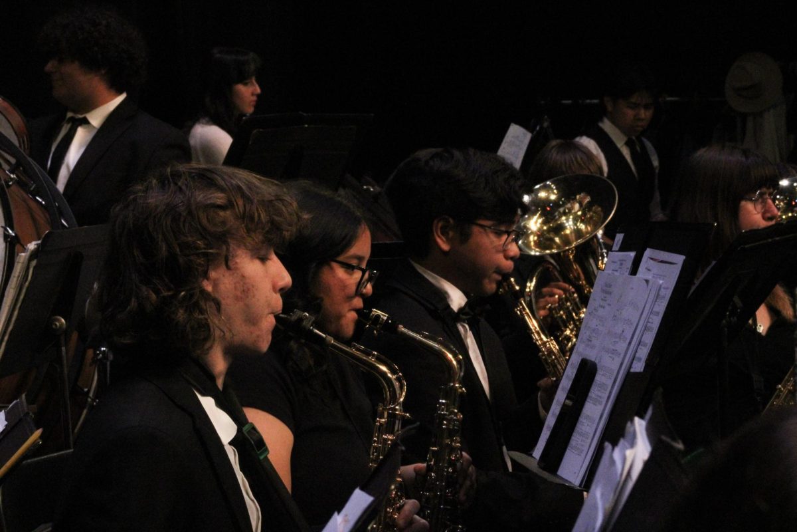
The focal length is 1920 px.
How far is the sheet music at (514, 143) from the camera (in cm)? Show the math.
Edges: (523, 127), (507, 161)
Actual span ~ 17.1 cm
Span in pixels = sqrt((523 - 507)**2 + (161 - 127)**2) = 38 px
Distance = focal length * actual span / span in pixels = 1920 * 17.1 / 38 = 864.0 cm
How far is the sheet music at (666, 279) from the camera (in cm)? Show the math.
Edges: (672, 253), (630, 371)
Actual span ~ 23.1 cm
Span in pixels = sqrt((672 - 630)**2 + (371 - 253)**2) = 125 px
Distance = focal length * actual span / span in pixels = 1920 * 23.1 / 125 = 354.8 cm
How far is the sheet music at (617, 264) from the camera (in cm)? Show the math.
Edges: (605, 264), (632, 264)
Actual span ~ 5.7 cm
Span in pixels = 632 - 605 = 27 px
Distance = focal length * actual span / span in pixels = 1920 * 5.7 / 27 = 405.3 cm
